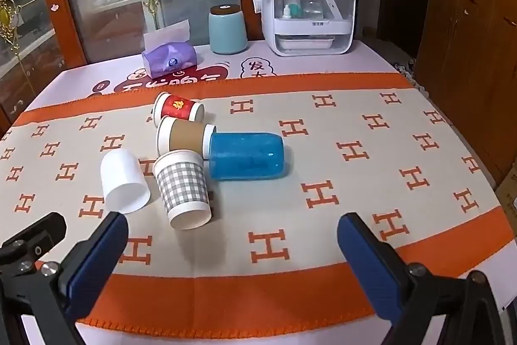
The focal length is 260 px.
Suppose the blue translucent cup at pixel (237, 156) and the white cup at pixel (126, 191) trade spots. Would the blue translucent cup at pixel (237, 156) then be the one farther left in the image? yes
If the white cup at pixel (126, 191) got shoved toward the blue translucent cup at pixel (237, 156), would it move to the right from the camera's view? yes
